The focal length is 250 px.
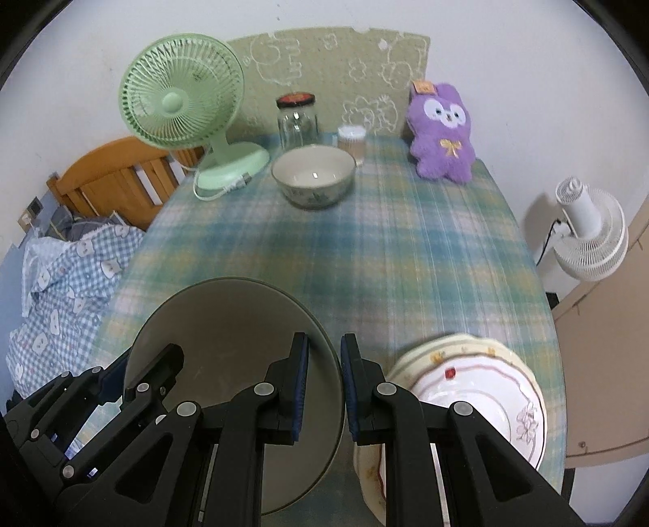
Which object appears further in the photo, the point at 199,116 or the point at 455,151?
the point at 455,151

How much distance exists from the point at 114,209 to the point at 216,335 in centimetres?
103.2

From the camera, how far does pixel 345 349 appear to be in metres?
0.107

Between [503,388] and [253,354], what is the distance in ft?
0.757

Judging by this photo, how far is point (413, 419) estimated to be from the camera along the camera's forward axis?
63 millimetres

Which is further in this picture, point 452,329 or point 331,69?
point 331,69

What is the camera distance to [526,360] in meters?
0.228

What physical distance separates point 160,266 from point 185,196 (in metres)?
0.181

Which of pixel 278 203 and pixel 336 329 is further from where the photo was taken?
pixel 278 203

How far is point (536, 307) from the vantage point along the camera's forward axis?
26.6cm

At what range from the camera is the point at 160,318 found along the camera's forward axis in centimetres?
12.2

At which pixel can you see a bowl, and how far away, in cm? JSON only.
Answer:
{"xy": [312, 176], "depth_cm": 38.6}

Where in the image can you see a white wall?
(507, 61)

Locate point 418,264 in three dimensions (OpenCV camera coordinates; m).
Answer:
(0.127, -0.018, 0.318)

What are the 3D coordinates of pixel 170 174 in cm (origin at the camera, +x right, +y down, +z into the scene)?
(-46.9, -32.1, 61.5)

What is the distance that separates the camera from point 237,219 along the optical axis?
0.386 metres

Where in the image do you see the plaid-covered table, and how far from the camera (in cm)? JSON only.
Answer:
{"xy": [405, 258], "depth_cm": 32.5}

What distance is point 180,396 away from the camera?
0.401ft

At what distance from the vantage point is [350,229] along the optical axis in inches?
14.10

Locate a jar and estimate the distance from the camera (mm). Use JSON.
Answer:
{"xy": [296, 122], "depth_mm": 377}

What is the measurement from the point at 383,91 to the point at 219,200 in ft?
1.346
